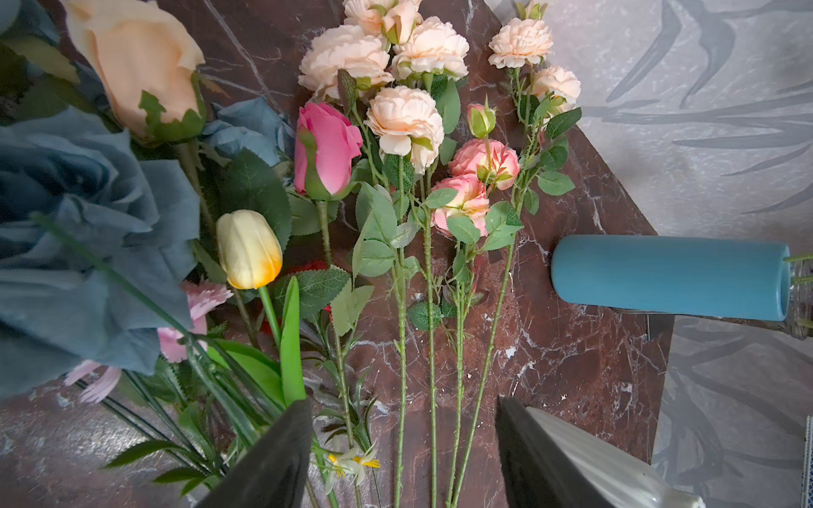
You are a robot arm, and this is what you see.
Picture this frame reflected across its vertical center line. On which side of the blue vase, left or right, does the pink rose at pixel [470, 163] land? Right
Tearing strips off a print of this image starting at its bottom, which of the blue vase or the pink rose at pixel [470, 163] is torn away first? The blue vase
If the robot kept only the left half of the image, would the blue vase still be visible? No
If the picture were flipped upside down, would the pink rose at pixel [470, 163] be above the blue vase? No
